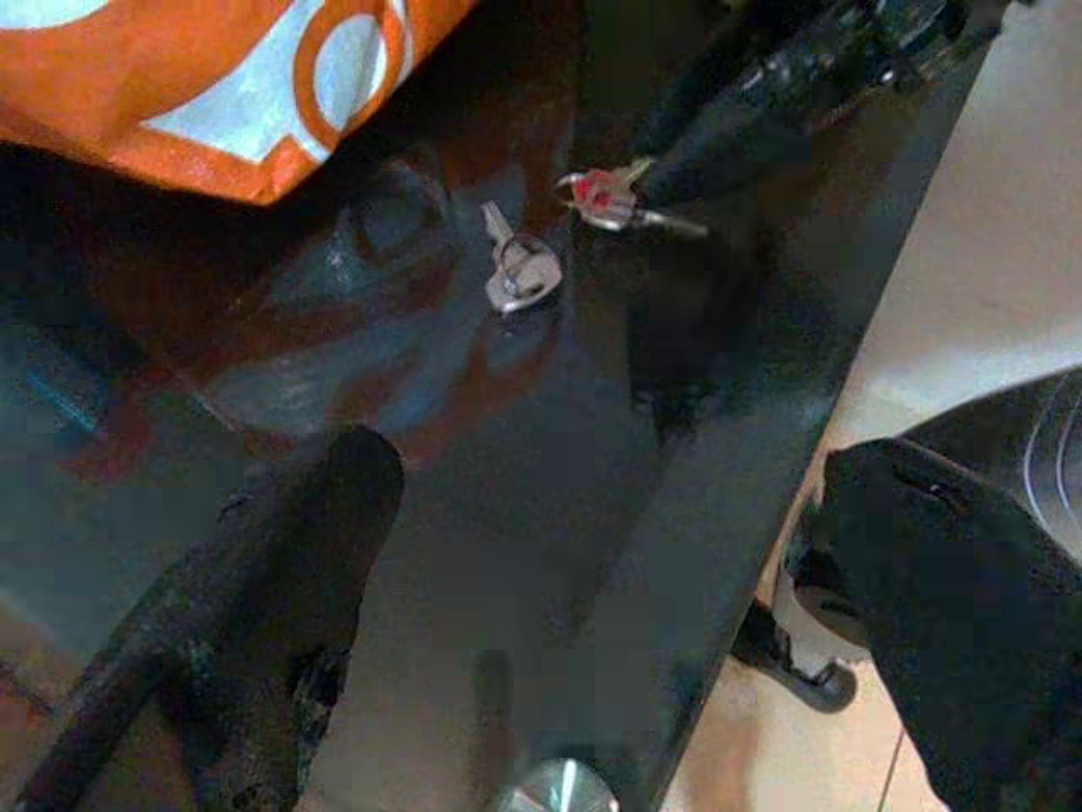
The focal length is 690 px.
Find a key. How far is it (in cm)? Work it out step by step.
Pixel: (528, 274)
Edges: (494, 258), (555, 255)
Size in pixels = √((555 − 494)² + (258 − 255)²) = 61 px
Real size ≈ 2.3 cm
Depth = focal length × real size ÷ size in pixels = 690 × 2.3 ÷ 61 = 26.0 cm
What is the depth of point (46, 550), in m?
0.23
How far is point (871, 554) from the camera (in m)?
0.09
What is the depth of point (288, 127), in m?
0.27
